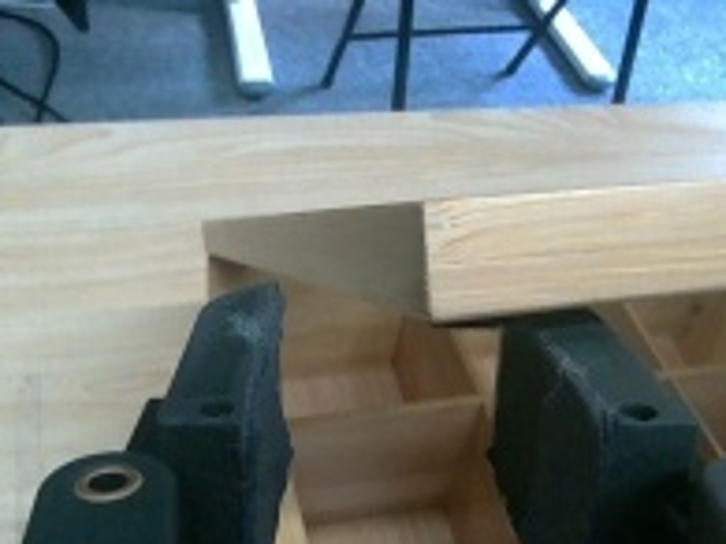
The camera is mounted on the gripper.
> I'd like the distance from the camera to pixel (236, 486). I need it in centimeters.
7.4 centimeters.
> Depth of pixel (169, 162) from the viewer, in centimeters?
45.3 centimeters.
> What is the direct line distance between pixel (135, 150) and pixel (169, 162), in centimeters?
2.2 centimeters.
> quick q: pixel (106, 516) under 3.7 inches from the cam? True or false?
True.
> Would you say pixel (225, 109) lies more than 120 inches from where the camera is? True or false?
False.
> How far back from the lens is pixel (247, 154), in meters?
0.468 meters.
